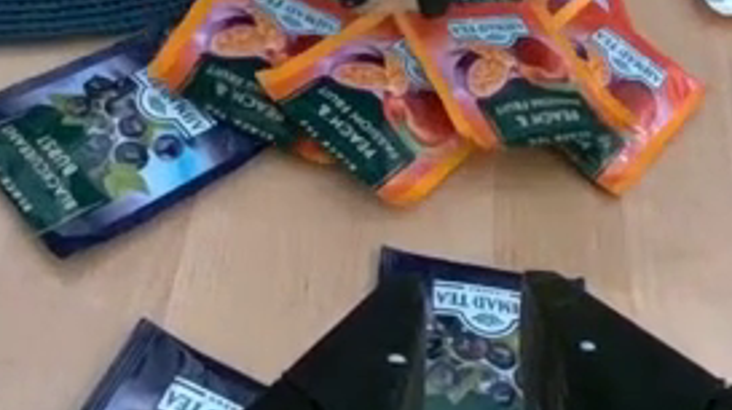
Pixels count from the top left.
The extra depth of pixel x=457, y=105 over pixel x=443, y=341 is 4.6 cm.
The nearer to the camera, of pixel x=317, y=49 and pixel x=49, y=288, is pixel x=49, y=288.
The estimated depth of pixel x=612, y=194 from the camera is 30.3 cm.
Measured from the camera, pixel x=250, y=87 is 28.4 cm away.
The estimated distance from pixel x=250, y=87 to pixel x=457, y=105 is 7.0 cm.
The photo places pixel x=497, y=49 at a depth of 31.4 cm.
